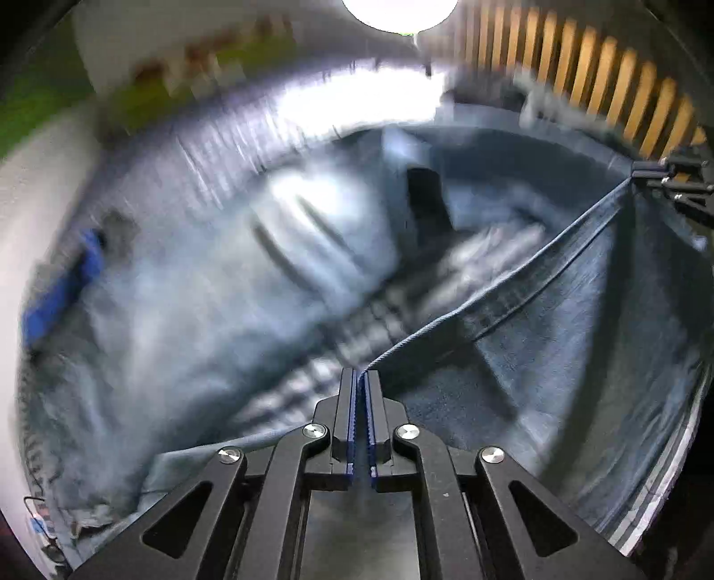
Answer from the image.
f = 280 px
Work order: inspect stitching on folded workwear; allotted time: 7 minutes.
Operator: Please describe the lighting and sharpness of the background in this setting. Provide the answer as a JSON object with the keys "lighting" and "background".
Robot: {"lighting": "bright, with a glare near the top", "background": "blurred"}
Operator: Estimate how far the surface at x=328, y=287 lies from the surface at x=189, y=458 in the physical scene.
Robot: ~16.8 centimeters
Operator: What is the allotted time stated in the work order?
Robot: 7 minutes
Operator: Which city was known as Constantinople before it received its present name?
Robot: Istanbul
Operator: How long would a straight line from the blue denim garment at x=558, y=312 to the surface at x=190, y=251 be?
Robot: ~34.9 centimeters
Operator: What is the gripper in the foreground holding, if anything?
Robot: The edge of some blue denim fabric
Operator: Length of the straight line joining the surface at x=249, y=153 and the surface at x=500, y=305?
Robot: ~39.8 centimeters
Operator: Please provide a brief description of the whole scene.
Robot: A dark two-fingered gripper in the foreground grasps the edge of a blue denim item, while another dark mechanical device is visible at the right edge. Patterned fabric in pale and dark tones shows in the middle of the denim. The background is blurred, with a bright white shape at the top and a row of tan slats at the upper right.
